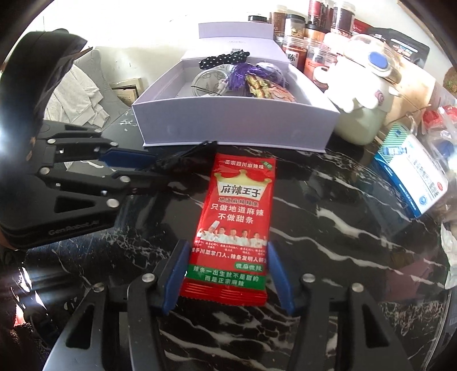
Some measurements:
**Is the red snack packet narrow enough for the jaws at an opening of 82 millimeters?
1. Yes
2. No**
1

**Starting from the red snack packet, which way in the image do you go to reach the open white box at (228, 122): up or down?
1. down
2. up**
2

